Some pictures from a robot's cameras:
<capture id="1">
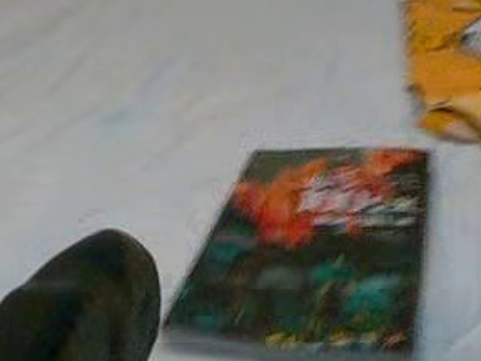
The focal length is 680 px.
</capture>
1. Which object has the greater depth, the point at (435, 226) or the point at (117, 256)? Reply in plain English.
The point at (435, 226), by depth.
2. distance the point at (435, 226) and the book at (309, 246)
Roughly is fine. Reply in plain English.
Around 8 centimetres, point to point.
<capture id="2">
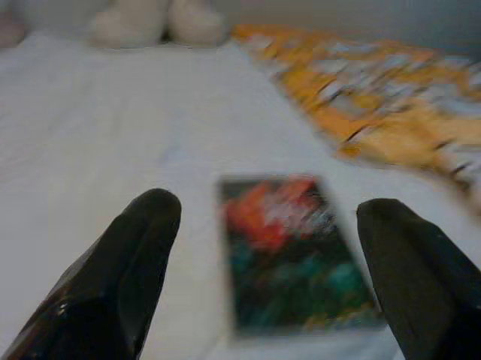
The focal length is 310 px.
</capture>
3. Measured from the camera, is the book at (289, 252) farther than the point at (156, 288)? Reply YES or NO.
YES
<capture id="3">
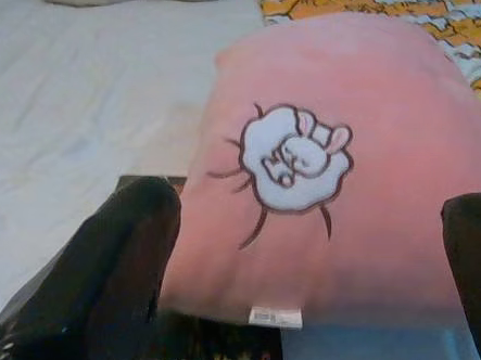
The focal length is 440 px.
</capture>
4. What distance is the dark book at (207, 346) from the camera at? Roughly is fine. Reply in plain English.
Around 30 centimetres.
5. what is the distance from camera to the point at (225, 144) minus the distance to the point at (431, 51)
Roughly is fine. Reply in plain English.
I'd say -9 centimetres.
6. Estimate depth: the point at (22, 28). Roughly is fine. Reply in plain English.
It's about 90 centimetres away.
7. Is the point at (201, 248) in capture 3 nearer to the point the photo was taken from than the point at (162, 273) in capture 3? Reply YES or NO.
NO
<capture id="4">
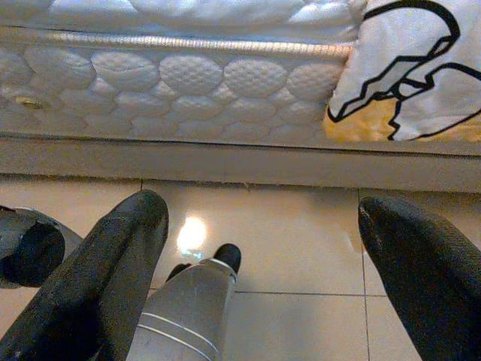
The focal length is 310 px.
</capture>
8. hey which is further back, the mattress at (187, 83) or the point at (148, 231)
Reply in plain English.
Probably the mattress at (187, 83).
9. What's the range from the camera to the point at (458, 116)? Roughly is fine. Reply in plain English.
Roughly 34 centimetres from the viewpoint.
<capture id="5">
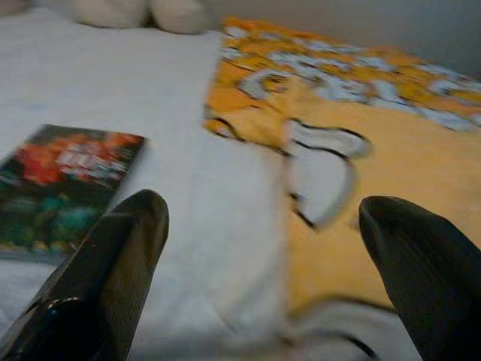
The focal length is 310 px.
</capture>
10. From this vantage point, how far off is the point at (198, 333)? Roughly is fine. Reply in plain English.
The point at (198, 333) sits about 28 centimetres away.
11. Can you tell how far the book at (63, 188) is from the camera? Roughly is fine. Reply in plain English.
34 centimetres, roughly.
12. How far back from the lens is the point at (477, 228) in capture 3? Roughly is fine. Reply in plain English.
About 9 centimetres from the camera.
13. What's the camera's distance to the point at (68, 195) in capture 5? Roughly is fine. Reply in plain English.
I'd estimate 33 centimetres.
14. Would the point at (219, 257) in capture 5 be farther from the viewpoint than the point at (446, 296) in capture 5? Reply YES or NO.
YES
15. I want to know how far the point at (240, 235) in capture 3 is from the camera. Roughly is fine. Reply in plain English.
Around 25 centimetres.
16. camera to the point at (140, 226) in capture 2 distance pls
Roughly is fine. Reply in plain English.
Depth: 7 centimetres.
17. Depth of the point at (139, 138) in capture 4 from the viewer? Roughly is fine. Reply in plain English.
I'd estimate 48 centimetres.
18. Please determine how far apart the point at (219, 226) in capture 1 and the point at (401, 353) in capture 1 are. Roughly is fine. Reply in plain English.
About 16 centimetres, straight-line.
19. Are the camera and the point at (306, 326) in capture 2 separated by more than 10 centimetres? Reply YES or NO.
YES
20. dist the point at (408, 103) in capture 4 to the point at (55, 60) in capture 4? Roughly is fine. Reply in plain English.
Just about 38 centimetres.
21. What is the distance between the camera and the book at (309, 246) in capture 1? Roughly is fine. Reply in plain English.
It's about 41 centimetres away.
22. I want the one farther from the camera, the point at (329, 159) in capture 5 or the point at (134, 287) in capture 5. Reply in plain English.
The point at (329, 159) in capture 5, I'd say.
